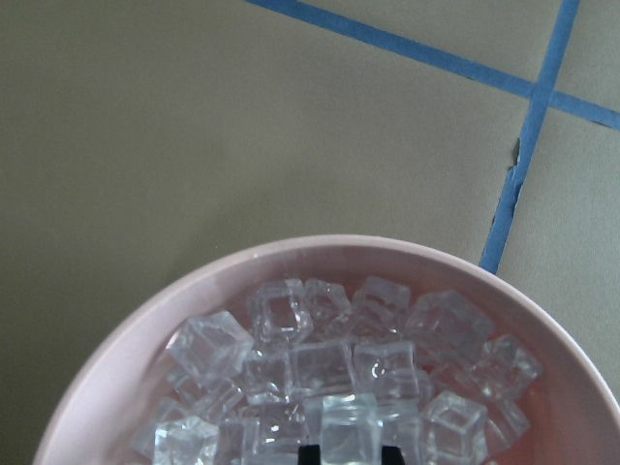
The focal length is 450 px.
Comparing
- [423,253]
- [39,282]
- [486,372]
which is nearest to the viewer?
[423,253]

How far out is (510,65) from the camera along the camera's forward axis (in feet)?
0.834

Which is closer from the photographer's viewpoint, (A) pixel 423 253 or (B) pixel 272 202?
(A) pixel 423 253

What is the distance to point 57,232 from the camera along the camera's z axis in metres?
0.242

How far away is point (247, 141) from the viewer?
0.248 meters

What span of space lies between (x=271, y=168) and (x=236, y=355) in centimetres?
10.7

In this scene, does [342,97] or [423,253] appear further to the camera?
[342,97]

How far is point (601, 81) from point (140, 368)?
0.283 m

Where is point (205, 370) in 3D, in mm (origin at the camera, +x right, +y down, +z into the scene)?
(-43, 57, 183)

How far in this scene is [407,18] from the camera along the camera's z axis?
0.255m

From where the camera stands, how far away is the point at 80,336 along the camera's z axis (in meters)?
0.238

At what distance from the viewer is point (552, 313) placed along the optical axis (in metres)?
0.245

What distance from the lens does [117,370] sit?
15.8 cm

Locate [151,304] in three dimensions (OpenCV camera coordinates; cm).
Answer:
(-5.1, 2.3, 14.2)

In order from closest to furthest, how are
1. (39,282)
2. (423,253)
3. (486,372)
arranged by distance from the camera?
(423,253) → (486,372) → (39,282)

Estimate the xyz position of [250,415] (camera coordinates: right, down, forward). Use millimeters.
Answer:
(-25, 75, 184)

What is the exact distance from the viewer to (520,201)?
249 mm

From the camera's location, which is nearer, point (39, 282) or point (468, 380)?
point (468, 380)

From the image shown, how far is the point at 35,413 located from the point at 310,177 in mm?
192

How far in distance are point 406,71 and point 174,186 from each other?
14.4 centimetres

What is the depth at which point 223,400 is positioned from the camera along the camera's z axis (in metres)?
0.184

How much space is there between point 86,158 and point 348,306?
16.5 centimetres

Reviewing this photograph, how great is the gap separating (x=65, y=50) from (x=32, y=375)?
0.178m
